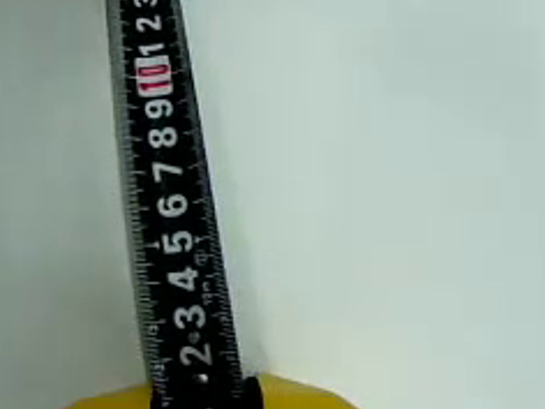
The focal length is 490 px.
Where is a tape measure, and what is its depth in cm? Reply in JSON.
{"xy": [188, 333], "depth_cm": 11.6}
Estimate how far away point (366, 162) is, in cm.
14.2
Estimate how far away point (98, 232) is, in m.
0.14
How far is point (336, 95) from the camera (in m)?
0.15
